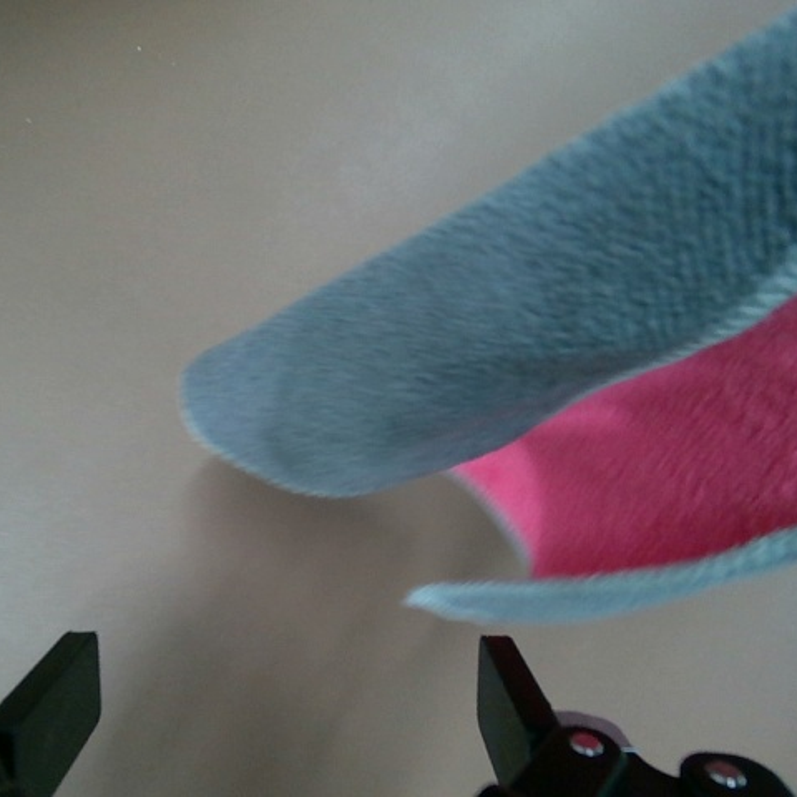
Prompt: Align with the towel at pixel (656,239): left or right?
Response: right

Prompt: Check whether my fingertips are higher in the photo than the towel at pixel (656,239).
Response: no

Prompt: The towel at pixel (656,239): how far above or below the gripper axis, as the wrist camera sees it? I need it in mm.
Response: up by 103

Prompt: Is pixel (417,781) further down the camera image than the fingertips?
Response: yes

